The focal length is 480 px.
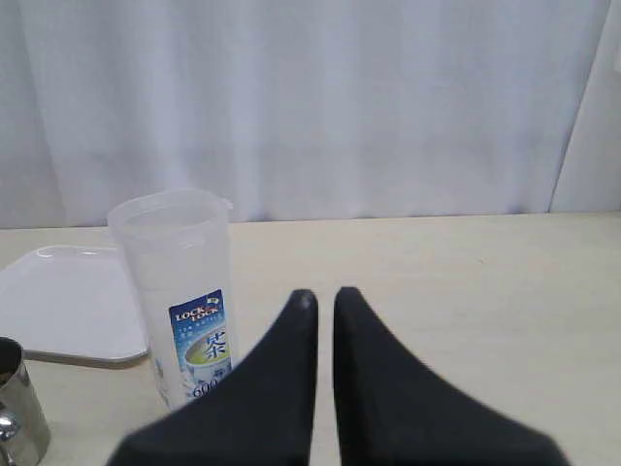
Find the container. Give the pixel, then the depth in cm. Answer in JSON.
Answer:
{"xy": [179, 291], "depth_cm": 34.6}

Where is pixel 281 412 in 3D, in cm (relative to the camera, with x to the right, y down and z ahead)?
(-0.4, 2.6, 6.3)

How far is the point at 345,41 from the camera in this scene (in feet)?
2.036

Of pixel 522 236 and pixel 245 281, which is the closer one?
pixel 245 281

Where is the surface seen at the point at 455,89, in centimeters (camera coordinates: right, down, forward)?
(19.6, -16.7, 64.9)

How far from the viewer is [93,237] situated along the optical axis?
709mm

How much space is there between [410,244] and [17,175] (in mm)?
577

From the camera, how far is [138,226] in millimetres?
340

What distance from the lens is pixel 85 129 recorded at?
67.6 cm

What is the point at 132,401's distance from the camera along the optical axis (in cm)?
41.0

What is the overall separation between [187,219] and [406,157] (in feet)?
1.404

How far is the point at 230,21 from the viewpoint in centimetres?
61.1

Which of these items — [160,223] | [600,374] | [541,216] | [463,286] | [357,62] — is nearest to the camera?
[160,223]

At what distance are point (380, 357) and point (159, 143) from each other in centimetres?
65.6

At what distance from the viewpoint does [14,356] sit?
1.168ft

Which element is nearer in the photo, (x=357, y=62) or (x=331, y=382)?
(x=331, y=382)

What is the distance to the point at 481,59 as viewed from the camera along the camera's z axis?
0.631m

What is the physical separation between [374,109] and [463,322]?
31.5 cm
